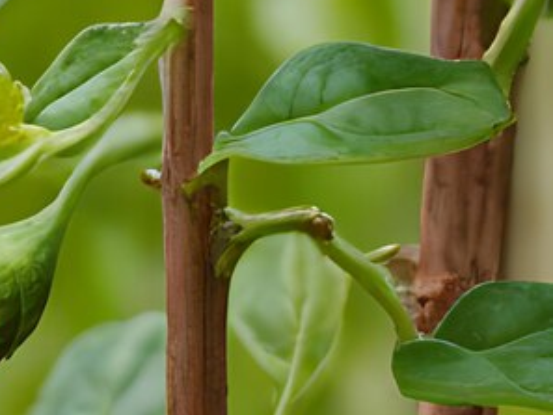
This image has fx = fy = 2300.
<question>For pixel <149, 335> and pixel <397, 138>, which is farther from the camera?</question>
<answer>Pixel <149, 335></answer>
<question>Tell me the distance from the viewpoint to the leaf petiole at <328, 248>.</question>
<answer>10.2 inches</answer>
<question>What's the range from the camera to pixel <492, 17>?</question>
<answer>11.0 inches</answer>
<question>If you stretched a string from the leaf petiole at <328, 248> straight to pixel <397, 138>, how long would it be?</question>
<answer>0.7 inches</answer>
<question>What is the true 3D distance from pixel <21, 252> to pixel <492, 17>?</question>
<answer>2.8 inches</answer>
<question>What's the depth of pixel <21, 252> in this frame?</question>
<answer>9.9 inches</answer>
